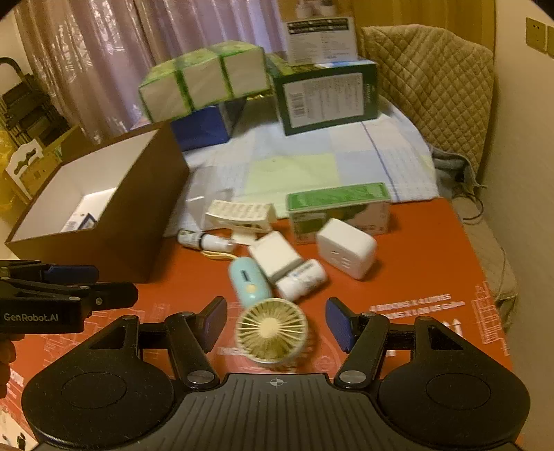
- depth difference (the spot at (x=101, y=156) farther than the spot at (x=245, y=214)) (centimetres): 12
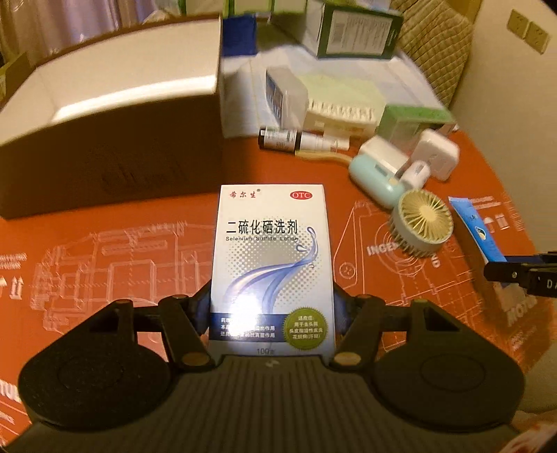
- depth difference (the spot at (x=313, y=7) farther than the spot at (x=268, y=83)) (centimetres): 6
